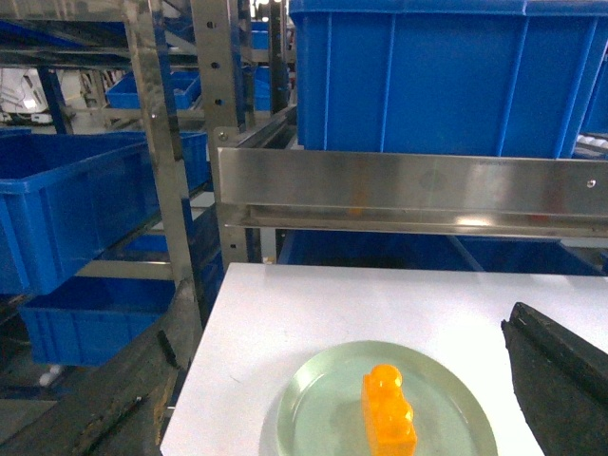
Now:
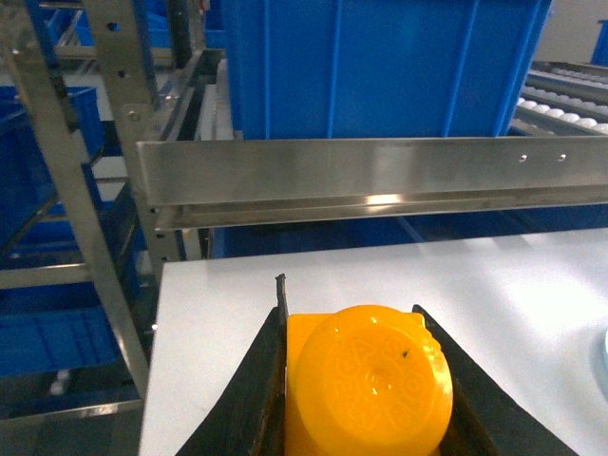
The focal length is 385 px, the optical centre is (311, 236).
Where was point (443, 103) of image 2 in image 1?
[496, 123]
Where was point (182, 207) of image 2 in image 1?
[249, 209]
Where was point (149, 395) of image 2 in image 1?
[194, 361]
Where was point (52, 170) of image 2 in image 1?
[156, 177]
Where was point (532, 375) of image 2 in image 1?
hidden
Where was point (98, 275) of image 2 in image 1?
[179, 274]
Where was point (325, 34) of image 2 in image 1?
[380, 59]
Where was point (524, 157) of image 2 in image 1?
[593, 182]
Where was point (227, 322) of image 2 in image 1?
[274, 315]
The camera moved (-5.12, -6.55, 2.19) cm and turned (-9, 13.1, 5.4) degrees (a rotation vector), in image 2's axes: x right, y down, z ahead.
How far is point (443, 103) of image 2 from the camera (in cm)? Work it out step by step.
Same point in image 1: (496, 123)
Lens distortion: small
Without the rotation = (496, 123) rotated by (9, -13.1, -5.4) degrees = (391, 52)
Shift in x = 391 - 443 = -52 px
Pixels from centre = 391 - 311 = 80 px
Depth = (focal length * move right - pixels from centre * move ahead) / shift = (385 * (-5.12) - 80 * 2.19) / (-52) = (-1971.2 - 175.2) / (-52) = -2146.4 / (-52) = 41.3 cm
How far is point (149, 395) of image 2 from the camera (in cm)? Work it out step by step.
Same point in image 1: (194, 361)
Lens distortion: small
Without the rotation = (194, 361) rotated by (9, -13.1, -5.4) degrees = (107, 321)
Shift in y = 321 - 395 = -74 px
Pixels from centre = 321 - 236 = 85 px
Depth = (focal length * move down - pixels from centre * move ahead) / shift = (385 * (-6.55) - 85 * 2.19) / (-74) = (-2521.75 - 186.15) / (-74) = -2707.9 / (-74) = 36.6 cm
